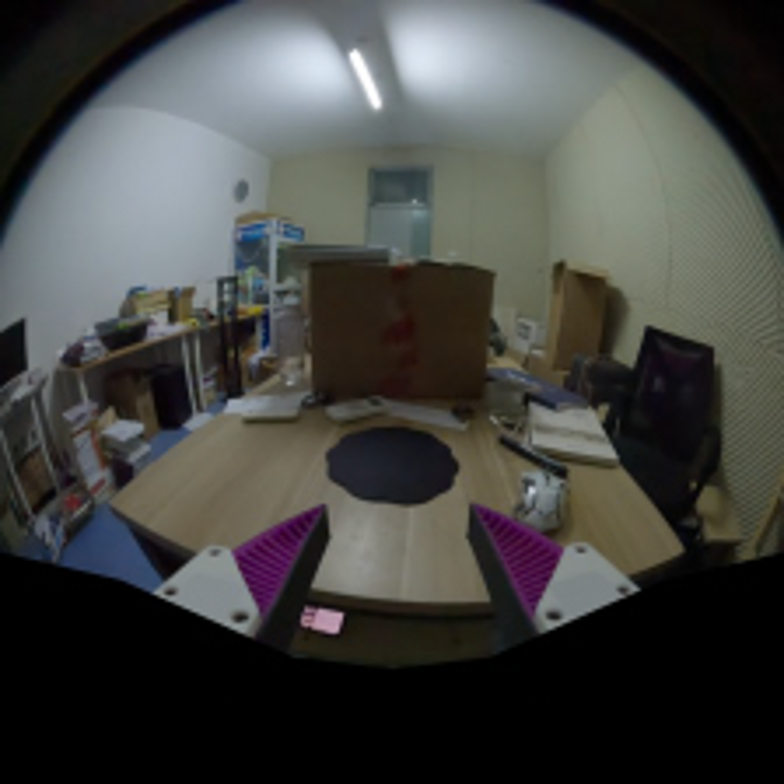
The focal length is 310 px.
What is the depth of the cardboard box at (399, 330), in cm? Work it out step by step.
Actual size ≈ 39.6 cm
Endpoints: (313, 330), (488, 330)
Apparent size = 488 - 313 = 175 px
Distance from the camera = focal length · actual size / apparent size = 310 · 39.6 / 175 = 70.1 cm
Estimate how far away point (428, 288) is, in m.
0.636
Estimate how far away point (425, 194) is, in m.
3.388
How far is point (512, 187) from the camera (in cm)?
315.1
